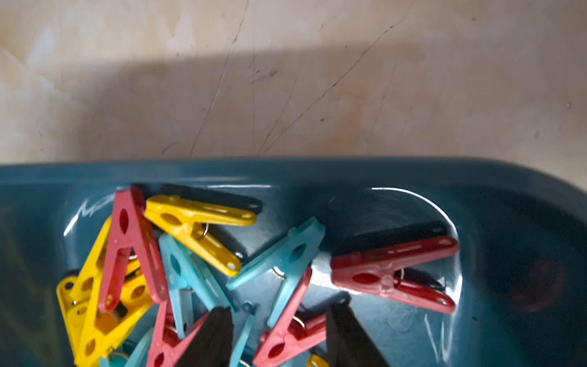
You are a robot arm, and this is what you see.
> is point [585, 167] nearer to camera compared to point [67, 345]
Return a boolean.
True
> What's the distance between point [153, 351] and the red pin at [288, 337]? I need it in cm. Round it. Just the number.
8
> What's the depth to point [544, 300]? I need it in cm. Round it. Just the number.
10
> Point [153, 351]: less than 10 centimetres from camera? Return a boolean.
False
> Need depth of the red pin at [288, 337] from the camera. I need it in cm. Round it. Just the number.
14
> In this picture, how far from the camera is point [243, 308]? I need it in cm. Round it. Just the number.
15
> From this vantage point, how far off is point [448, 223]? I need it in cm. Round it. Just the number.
13
